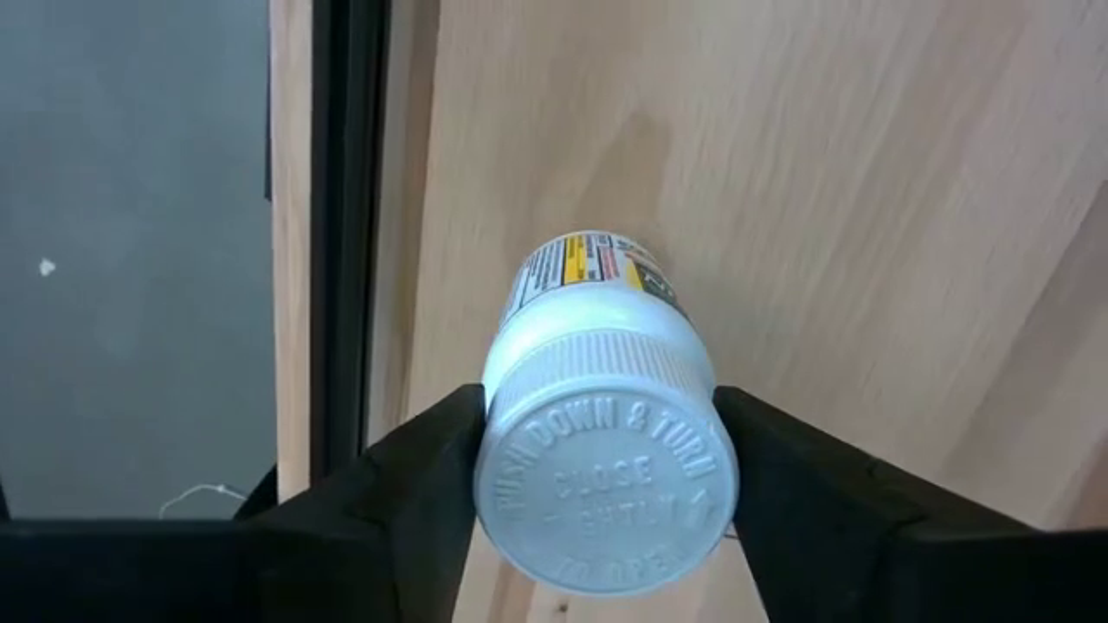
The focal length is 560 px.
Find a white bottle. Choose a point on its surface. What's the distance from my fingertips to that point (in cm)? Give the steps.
Where the fingertips would meet: at (609, 413), depth ≈ 11.0 cm
White bottle: at (606, 478), depth ≈ 9.1 cm
Ahead = object depth − fingertip depth = 9.1 − 11.0 = -1.9 cm
Right of the fingertips ≈ -0.2 cm
Down from the fingertips ≈ 0.8 cm
Straight-line distance = √(ahead² + right² + down²) = √((-1.9)² + (-0.2)² + 0.8²) = 2.1 cm
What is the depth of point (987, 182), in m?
0.160
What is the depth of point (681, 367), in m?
0.096
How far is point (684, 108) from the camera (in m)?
0.164
